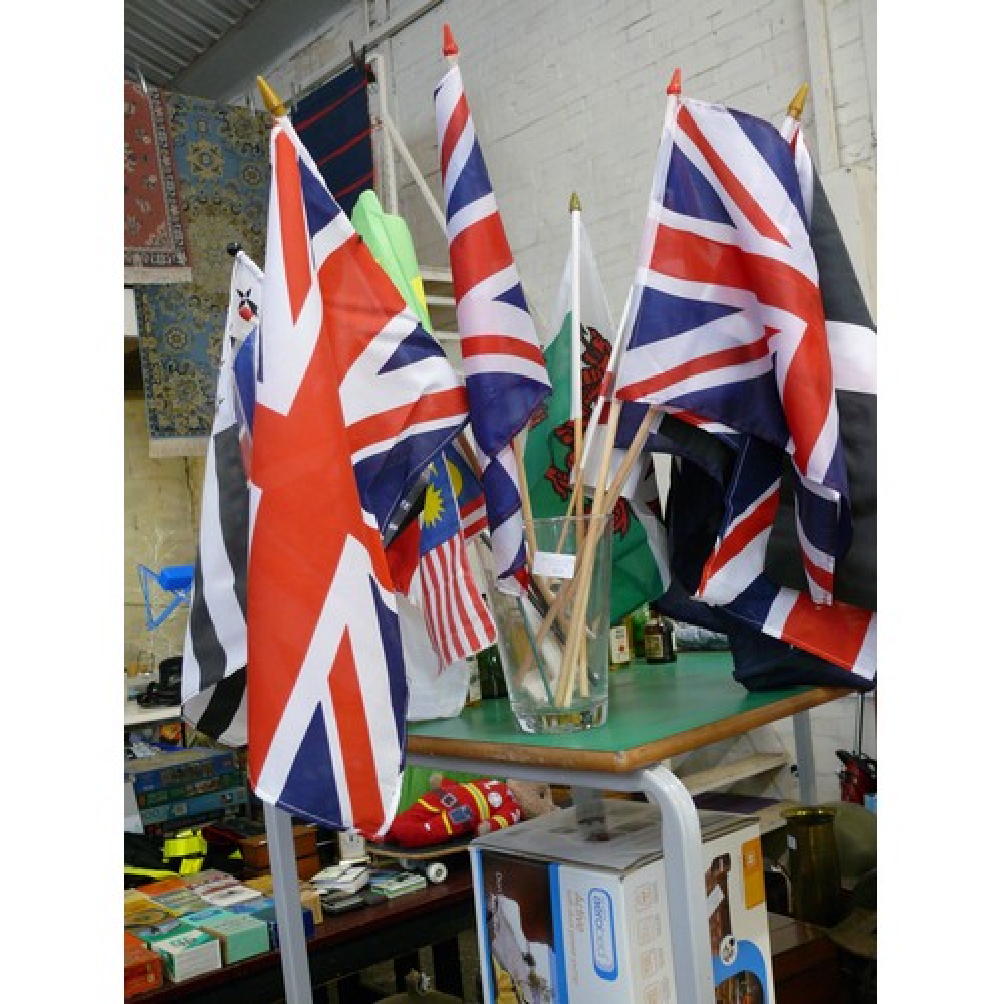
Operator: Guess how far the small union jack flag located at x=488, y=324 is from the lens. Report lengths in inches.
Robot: 59.6 inches
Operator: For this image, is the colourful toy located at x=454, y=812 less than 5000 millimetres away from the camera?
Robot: yes
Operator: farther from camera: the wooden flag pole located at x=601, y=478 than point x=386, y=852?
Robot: no
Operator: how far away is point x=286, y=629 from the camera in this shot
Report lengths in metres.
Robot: 1.385 metres
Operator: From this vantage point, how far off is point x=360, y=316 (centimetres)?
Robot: 148.0 centimetres
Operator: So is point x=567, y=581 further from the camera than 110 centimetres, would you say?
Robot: yes
